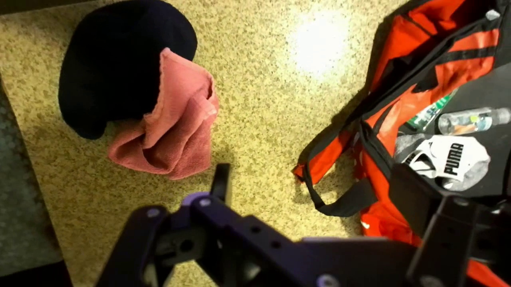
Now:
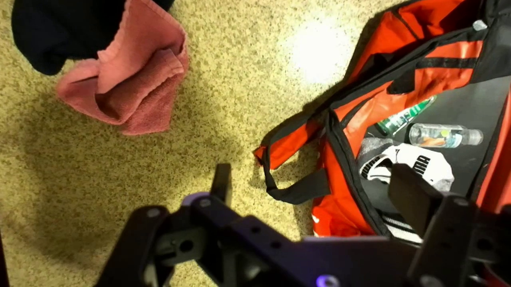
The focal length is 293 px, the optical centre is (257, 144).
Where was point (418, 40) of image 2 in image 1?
[432, 37]
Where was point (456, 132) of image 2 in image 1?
[485, 115]
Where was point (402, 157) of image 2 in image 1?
[435, 149]
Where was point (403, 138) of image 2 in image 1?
[433, 130]
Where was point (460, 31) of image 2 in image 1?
[475, 24]
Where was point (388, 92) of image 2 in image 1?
[412, 92]
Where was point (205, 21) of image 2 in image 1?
[226, 60]
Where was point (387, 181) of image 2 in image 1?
[426, 173]
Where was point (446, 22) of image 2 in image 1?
[457, 16]
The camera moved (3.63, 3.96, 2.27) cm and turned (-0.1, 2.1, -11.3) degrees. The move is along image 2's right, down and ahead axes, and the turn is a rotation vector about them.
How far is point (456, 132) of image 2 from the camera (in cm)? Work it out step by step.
In image 1: (485, 115)
Lens distortion: small
Corrected for the turn = (485, 115) rotated by (0.1, -2.1, 11.3) degrees = (470, 158)
Parallax in y = 158 - 132 = 26 px
Pixels from centre = 158 - 144 = 14 px
Depth = (focal length × move down - pixels from centre × move ahead) / parallax = (293 × 3.96 - 14 × 2.27) / 26 = (1160.28 - 31.78) / 26 = 1128.5 / 26 = 43.4 cm
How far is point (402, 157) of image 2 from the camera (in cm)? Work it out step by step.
In image 1: (435, 149)
Lens distortion: small
Corrected for the turn = (435, 149) rotated by (0.1, -2.1, 11.3) degrees = (416, 181)
Parallax in y = 181 - 157 = 24 px
Pixels from centre = 181 - 144 = 37 px
Depth = (focal length × move down - pixels from centre × move ahead) / parallax = (293 × 3.96 - 37 × 2.27) / 24 = (1160.28 - 83.99) / 24 = 1076.29 / 24 = 44.8 cm
